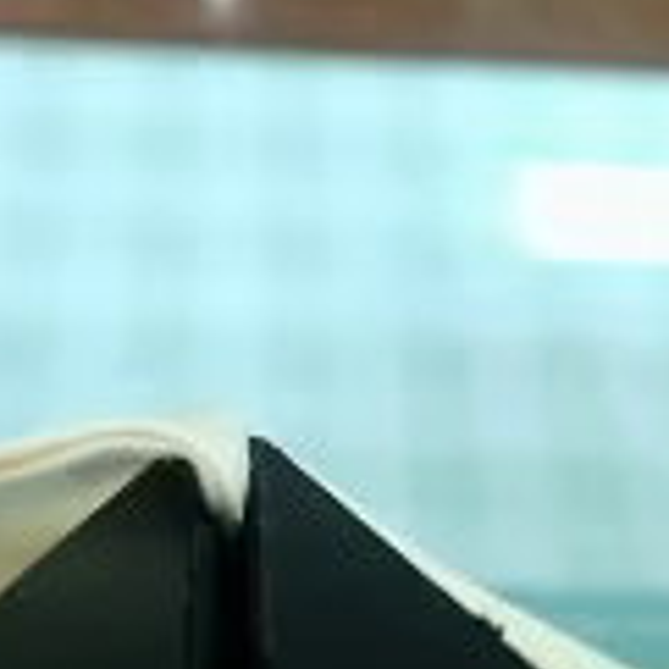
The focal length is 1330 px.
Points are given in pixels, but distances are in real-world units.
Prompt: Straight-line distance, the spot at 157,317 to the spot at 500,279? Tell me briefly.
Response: Best guess: 206 mm.

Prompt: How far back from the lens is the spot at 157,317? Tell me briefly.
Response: 750 mm, roughly.

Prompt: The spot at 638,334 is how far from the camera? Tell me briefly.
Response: Somewhere near 790 mm.

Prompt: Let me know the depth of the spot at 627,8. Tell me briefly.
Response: Depth: 938 mm.

